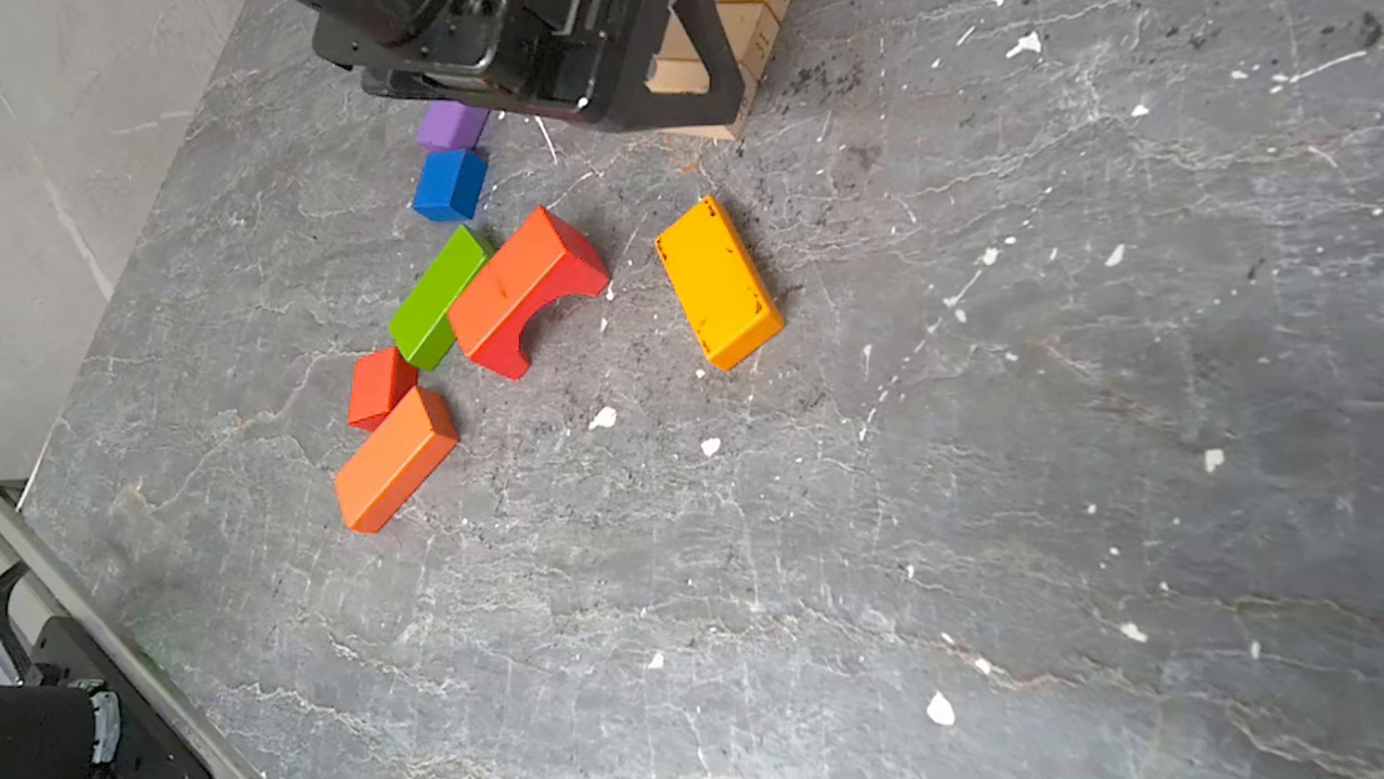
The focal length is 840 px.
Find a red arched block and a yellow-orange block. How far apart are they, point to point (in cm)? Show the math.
Red arched block: pixel (545, 264), depth ≈ 33.4 cm
Yellow-orange block: pixel (704, 254), depth ≈ 31.2 cm
Offset in the image plane ≈ 6.3 cm
Depth offset = 33.4 − 31.2 = 2.2 cm
Total distance = √(offset in the image plane² + depth offset²) = √(6.3² + 2.2²) = 6.7 cm
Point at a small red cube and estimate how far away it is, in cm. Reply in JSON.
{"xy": [380, 383], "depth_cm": 39.0}
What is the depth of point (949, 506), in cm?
25.2
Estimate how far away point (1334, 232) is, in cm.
22.1
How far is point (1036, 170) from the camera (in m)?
0.27
